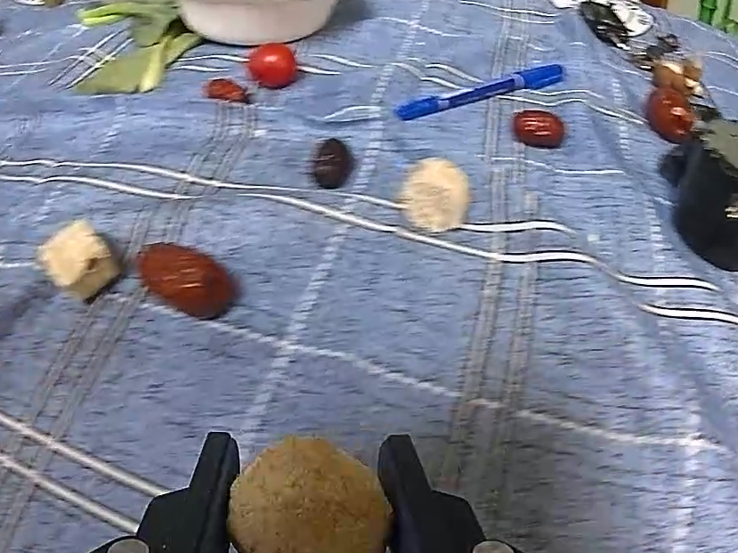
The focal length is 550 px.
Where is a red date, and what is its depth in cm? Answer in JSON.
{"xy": [188, 280], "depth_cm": 20.4}
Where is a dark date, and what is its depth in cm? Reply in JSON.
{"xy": [330, 162], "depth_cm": 25.5}
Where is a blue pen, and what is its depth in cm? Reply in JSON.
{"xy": [477, 93], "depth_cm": 30.5}
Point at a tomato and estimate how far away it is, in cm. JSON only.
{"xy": [270, 64], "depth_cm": 31.1}
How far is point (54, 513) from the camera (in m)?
0.168
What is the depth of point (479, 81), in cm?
31.8
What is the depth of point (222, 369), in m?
0.202
